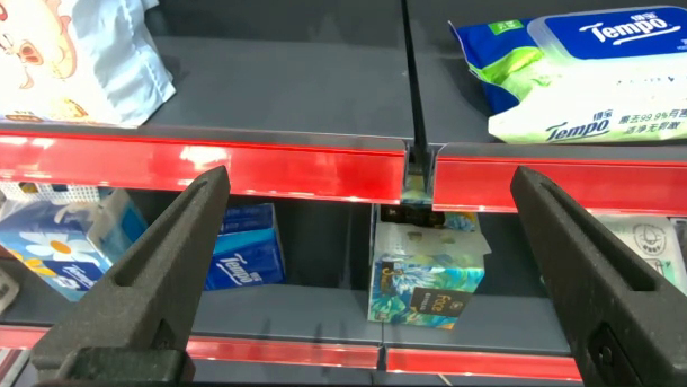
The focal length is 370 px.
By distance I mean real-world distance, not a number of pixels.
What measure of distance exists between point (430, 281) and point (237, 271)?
29.5 centimetres

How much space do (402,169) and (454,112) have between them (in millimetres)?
69

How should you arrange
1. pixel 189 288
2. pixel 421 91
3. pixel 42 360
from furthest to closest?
pixel 421 91 > pixel 189 288 > pixel 42 360

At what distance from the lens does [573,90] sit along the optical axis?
233mm

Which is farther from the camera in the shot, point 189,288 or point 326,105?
point 326,105

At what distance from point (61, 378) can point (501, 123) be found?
0.794 ft

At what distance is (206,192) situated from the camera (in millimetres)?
107

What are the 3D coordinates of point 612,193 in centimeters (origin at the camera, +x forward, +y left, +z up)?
(24.9, -17.8, 0.0)

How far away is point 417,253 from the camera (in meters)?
0.451

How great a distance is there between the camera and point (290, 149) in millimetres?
235

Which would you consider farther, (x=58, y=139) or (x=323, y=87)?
(x=323, y=87)

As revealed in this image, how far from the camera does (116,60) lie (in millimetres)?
223

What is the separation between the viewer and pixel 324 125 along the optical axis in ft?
0.857

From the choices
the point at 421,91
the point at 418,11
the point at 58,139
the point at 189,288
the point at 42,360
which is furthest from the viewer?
the point at 418,11

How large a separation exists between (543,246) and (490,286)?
57.4 cm

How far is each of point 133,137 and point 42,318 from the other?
1.899 feet

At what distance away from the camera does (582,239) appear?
94 mm

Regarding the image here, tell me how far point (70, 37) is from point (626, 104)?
0.327 meters

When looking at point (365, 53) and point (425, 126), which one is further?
point (365, 53)

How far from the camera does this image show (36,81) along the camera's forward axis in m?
0.212

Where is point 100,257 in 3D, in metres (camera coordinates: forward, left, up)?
(0.489, 0.321, -0.085)

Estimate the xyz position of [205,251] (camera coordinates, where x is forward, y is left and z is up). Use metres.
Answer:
(0.104, 0.039, -0.016)

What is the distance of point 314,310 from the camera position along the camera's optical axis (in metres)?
0.595
